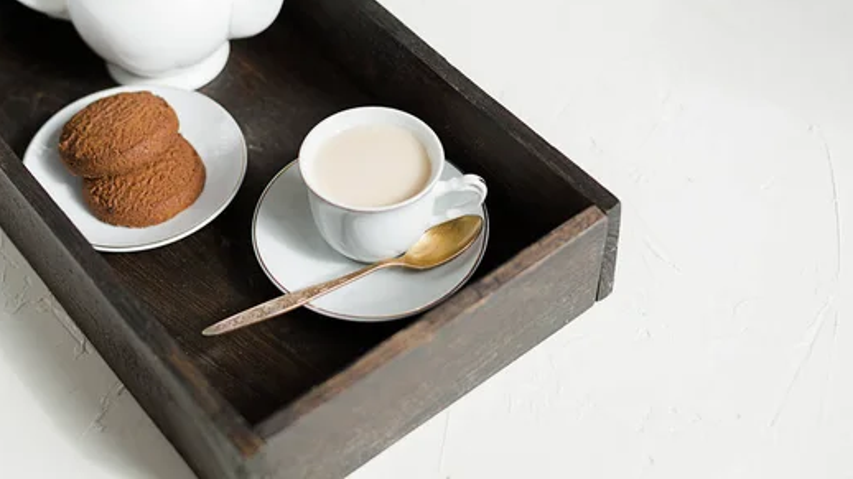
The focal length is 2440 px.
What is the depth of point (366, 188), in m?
1.473
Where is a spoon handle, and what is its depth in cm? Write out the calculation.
Pixel: (290, 302)
Edges: (203, 334), (396, 260)
Apparent size = √((396 − 203)² + (334 − 260)²) = 207 px
Physical size ≈ 12.3 cm
Depth = focal length × physical size ÷ apparent size = 2440 × 12.3 ÷ 207 = 145.0 cm
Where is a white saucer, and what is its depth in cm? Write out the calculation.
Pixel: (321, 262)
Edges: (252, 229), (452, 293)
Apparent size = √((452 − 252)² + (293 − 229)²) = 210 px
Physical size ≈ 12.8 cm
Depth = focal length × physical size ÷ apparent size = 2440 × 12.8 ÷ 210 = 148.7 cm
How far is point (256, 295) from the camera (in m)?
1.500
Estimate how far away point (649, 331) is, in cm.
150.4
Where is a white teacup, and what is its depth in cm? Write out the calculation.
Pixel: (391, 218)
Edges: (305, 181), (478, 206)
Apparent size = √((478 − 305)² + (206 − 181)²) = 175 px
Physical size ≈ 10.5 cm
Depth = focal length × physical size ÷ apparent size = 2440 × 10.5 ÷ 175 = 146.4 cm
